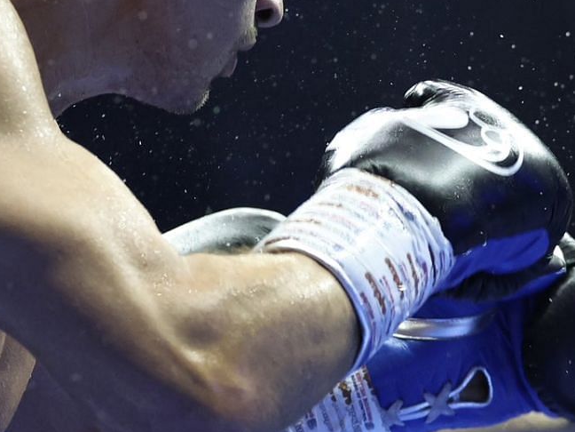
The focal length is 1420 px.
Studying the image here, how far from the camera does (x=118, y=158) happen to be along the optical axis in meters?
4.71

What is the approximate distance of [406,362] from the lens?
6.39 ft

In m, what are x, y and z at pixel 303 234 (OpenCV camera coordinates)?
(0.02, 0.02, 1.37)

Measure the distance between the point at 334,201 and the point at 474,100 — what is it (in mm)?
309

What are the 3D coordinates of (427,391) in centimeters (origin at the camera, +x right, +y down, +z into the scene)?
(19, 24, 195)

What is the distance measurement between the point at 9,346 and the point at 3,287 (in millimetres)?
418

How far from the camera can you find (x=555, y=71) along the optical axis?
559 cm

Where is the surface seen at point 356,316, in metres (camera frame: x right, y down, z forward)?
(0.07, 0.09, 1.34)

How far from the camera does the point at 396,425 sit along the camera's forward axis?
1.97 metres

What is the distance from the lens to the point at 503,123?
1.60m

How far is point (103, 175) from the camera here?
1.26 metres

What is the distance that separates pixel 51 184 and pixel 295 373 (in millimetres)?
274

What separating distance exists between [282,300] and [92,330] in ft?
0.60

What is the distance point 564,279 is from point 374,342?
63cm

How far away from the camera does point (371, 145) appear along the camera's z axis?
5.01ft

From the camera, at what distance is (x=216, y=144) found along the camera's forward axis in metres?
5.09

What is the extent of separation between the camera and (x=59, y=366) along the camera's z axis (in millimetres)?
1209
